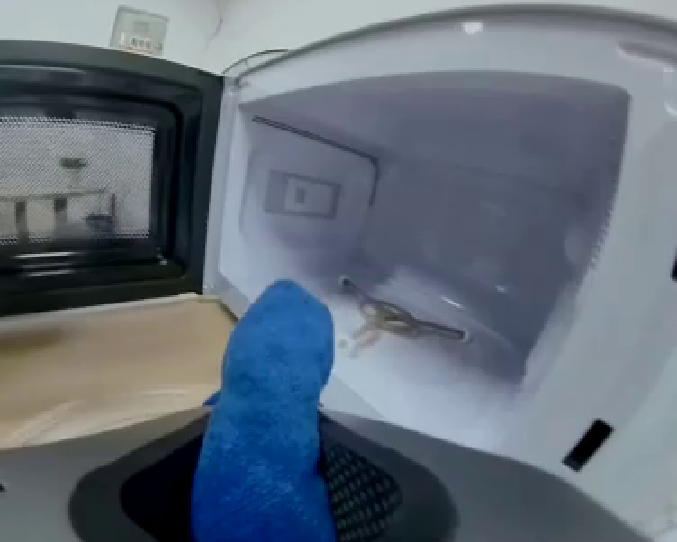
Tell me the distance from the viewpoint to the blue cloth seen at (263, 442). Round it. Tell me briefly. Answer: I'd estimate 7cm.
Not the pixel distance, the real one: how far is the spot at pixel (171, 119) from the spot at pixel (213, 134)? Round it. Tell me briefly. Answer: That's roughly 4cm.
The spot at pixel (242, 263) — depth? Round it. Tell me briefly. Answer: Estimated at 28cm.
Please give distance of the blue cloth seen at (263, 442) from the spot at pixel (130, 400). Round it. Tell me briefly. Answer: Looks like 14cm.
How long would a straight line from the spot at pixel (242, 263) to the spot at pixel (388, 206) be? Round it. Tell me briefly. Answer: 25cm or so.
Does the spot at pixel (171, 119) sit beyond the 10cm mark from the camera? Answer: Yes
What's the distance to the spot at pixel (267, 483) from the camera position? Round it. Tell me briefly. Answer: Close to 7cm.
depth from camera for the spot at pixel (359, 359)
Round it. Tell me briefly. Answer: Looks like 21cm.
